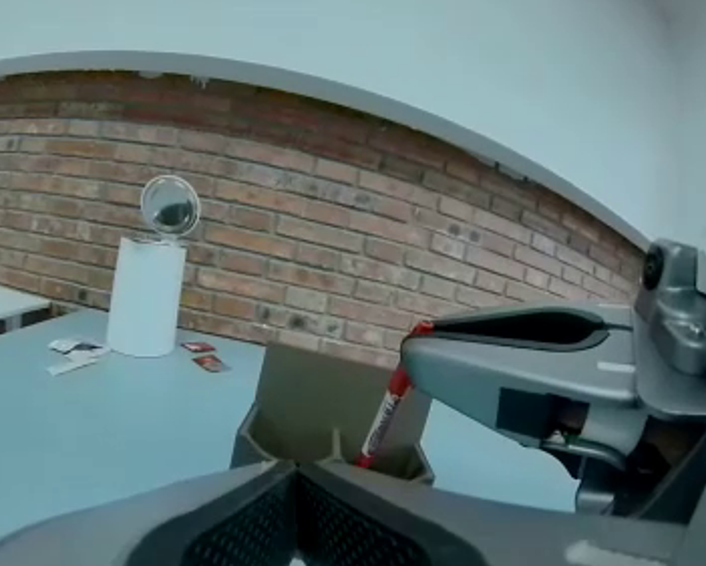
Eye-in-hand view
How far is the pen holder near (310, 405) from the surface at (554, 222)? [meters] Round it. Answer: Estimated: 1.05 m.
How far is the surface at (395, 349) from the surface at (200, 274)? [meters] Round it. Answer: Estimated: 0.56 m.
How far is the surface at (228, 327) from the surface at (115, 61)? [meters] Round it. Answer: Estimated: 0.75 m.
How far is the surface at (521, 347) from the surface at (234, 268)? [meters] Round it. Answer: Estimated: 0.70 m.
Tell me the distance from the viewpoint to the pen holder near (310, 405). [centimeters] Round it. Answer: About 24 cm from the camera.
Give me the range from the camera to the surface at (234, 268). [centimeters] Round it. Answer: The surface at (234, 268) sits about 71 cm away.
